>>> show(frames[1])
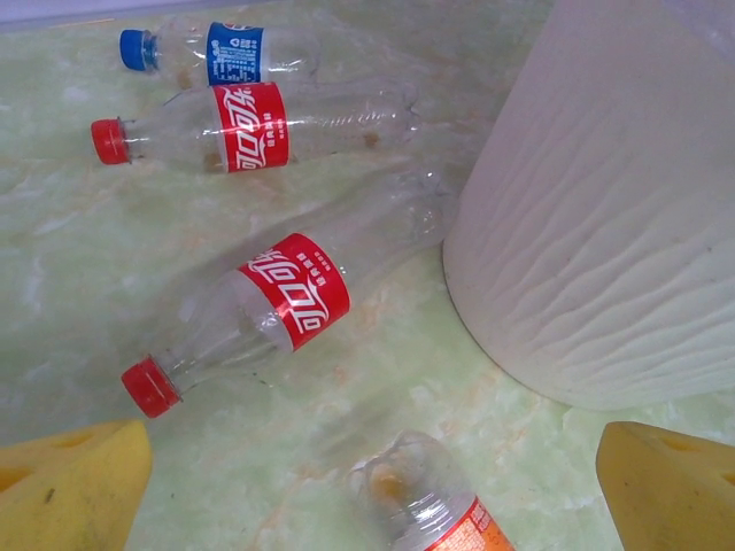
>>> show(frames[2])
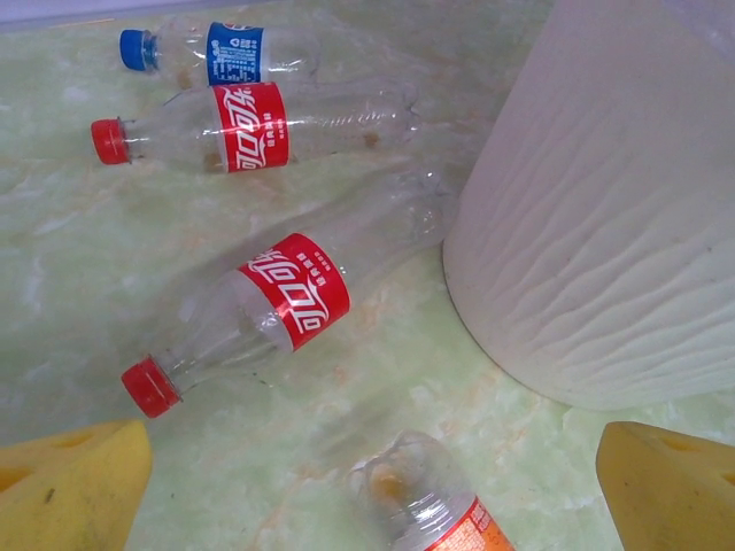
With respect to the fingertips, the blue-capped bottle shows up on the left side of the frame.
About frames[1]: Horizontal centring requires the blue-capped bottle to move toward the right.
